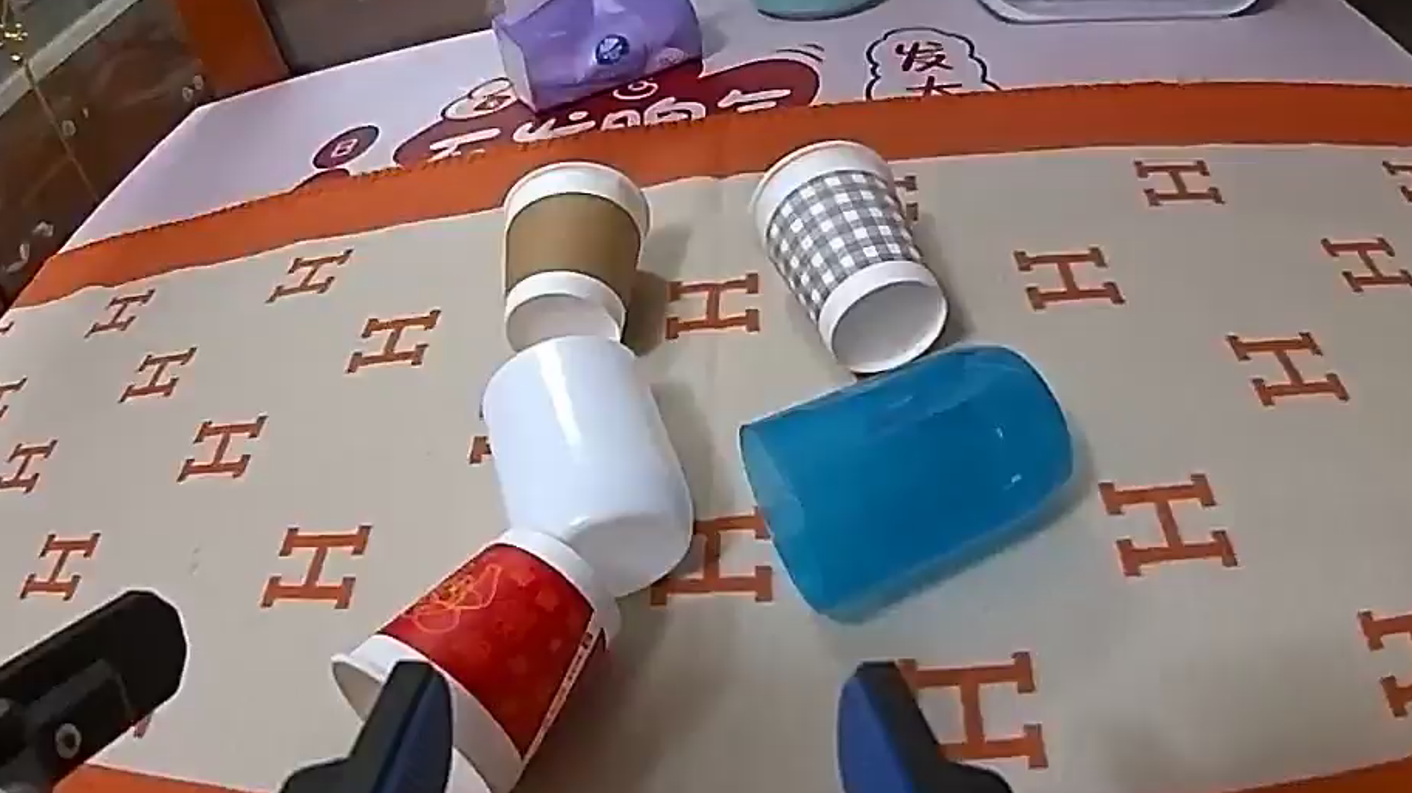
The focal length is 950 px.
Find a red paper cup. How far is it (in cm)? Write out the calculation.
Pixel: (515, 625)
Opposite edges: (425, 595), (557, 715)
Size in pixels = sqrt((557 - 425)**2 + (715 - 595)**2) = 178 px
True size ~ 5.5 cm
Distance = focal length * true size / size in pixels = 950 * 5.5 / 178 = 29.4 cm
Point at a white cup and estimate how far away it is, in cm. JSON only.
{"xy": [583, 456], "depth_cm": 32.8}
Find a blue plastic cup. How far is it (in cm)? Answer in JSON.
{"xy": [902, 478], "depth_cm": 29.1}
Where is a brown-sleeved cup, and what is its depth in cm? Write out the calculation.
Pixel: (576, 220)
Opposite edges: (504, 256), (637, 256)
Size in pixels = 637 - 504 = 133 px
True size ~ 6.2 cm
Distance = focal length * true size / size in pixels = 950 * 6.2 / 133 = 44.3 cm
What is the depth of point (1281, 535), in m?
0.29
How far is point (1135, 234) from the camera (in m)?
0.42
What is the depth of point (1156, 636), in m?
0.28
